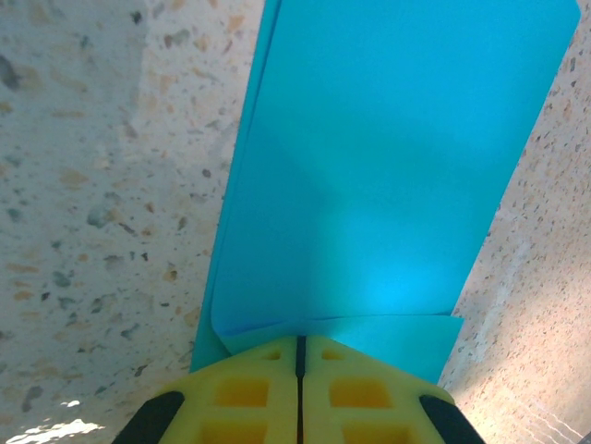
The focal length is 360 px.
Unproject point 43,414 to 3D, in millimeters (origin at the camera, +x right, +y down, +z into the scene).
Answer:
(-45, 34, 63)

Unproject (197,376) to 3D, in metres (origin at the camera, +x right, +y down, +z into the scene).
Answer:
(-0.019, 0.030, 0.069)

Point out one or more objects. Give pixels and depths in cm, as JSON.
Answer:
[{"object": "table", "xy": [92, 185], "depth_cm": 5.5}]

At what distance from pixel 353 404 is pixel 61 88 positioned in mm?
73

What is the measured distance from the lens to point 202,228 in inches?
2.65

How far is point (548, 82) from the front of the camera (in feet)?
0.376

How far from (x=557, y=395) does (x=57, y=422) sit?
1.180ft

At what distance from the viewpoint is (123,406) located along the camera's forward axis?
0.234 feet

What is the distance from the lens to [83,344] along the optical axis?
2.46 inches

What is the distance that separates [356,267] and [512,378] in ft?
0.582

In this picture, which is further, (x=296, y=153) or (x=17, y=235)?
(x=296, y=153)

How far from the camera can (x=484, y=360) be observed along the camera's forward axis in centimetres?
17.2

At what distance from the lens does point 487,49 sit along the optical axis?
0.093 metres

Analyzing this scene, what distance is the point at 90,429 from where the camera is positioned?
6.9 centimetres

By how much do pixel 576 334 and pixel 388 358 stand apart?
219 mm

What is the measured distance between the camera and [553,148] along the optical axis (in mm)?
133

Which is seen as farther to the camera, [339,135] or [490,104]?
[490,104]

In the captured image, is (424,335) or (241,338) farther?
(424,335)
